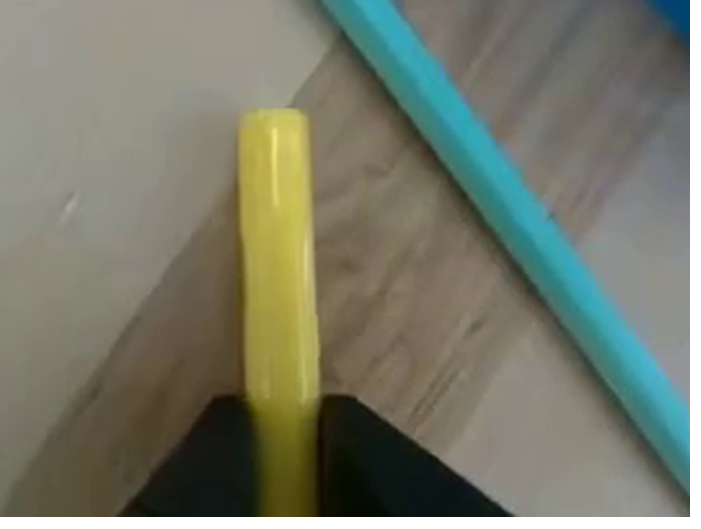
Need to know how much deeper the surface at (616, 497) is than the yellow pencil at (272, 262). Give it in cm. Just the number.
2.5
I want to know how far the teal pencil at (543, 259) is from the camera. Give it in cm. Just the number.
12.0
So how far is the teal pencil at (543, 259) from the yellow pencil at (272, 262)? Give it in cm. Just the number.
3.9
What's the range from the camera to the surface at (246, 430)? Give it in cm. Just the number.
9.5
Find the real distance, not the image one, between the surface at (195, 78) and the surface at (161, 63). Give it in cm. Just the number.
0.5
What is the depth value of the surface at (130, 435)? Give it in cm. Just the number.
10.5
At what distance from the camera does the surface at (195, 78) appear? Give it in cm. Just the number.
10.8
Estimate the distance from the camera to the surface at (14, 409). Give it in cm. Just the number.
10.0
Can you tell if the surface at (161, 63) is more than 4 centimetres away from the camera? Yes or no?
yes
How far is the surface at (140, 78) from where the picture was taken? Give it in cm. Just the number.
10.6
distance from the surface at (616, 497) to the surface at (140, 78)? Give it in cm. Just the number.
9.1
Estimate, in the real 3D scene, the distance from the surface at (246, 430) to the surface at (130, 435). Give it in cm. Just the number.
2.0
